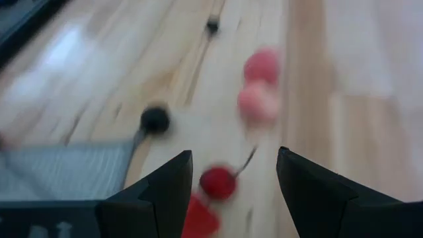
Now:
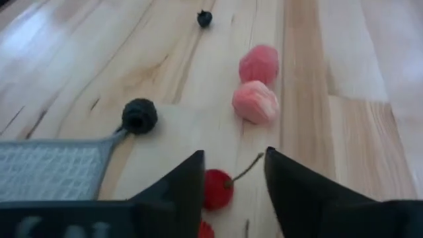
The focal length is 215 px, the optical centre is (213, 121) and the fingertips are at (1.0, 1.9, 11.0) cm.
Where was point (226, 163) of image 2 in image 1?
[232, 160]
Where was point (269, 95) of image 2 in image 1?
[271, 96]
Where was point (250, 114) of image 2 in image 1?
[254, 114]
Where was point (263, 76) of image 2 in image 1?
[266, 78]
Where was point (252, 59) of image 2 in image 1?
[255, 62]
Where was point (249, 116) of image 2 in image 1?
[253, 117]
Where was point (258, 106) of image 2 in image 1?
[261, 107]
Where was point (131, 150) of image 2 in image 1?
[149, 149]
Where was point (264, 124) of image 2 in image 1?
[267, 123]
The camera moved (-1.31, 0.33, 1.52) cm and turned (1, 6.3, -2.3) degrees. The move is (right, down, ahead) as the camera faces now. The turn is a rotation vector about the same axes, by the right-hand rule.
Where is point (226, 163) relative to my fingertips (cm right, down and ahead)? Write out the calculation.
Same point in image 1: (232, 160)
Lens distortion: small
With the camera's turn undone = (232, 160) rotated by (-1, -6.3, 2.3) degrees = (207, 164)
Parallax in x = 207 - 226 = -19 px
Pixels from centre = 207 - 213 = -6 px
Depth = (focal length * move right - pixels from centre * move ahead) / parallax = (215 * (-1.31) - (-6) * 1.52) / (-19) = (-281.65 - (-9.12)) / (-19) = -272.53 / (-19) = 14.3 cm
Right of the camera = (x - centre x) * depth / focal length = (226 - 213) * 14.3 / 215 = 0.9 cm
Down from the camera = (y - centre y) * depth / focal length = (163 - 121) * 14.3 / 215 = 2.8 cm
From the fingertips = (right, down, depth) - fingertips = (0.9, 2.8, 14.3) - (1.0, 1.9, 11.0) = (-0.1, 0.9, 3.3) cm
Would closing now pinch that exact spot? no
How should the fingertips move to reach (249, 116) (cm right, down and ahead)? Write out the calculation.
Same point in image 1: (253, 117)
Lens distortion: small
With the camera's turn undone = (253, 117) rotated by (-1, -6.3, 2.3) degrees = (229, 122)
Parallax in x = 229 - 249 = -20 px
Pixels from centre = 229 - 213 = 16 px
Depth = (focal length * move right - pixels from centre * move ahead) / parallax = (215 * (-1.31) - 16 * 1.52) / (-20) = (-281.65 - 24.32) / (-20) = -305.97 / (-20) = 15.3 cm
Right of the camera = (x - centre x) * depth / focal length = (249 - 213) * 15.3 / 215 = 2.6 cm
Down from the camera = (y - centre y) * depth / focal length = (116 - 121) * 15.3 / 215 = -0.4 cm
From the fingertips = (right, down, depth) - fingertips = (2.6, -0.4, 15.3) - (1.0, 1.9, 11.0) = (1.6, -2.3, 4.3) cm
Would closing now pinch that exact spot? no
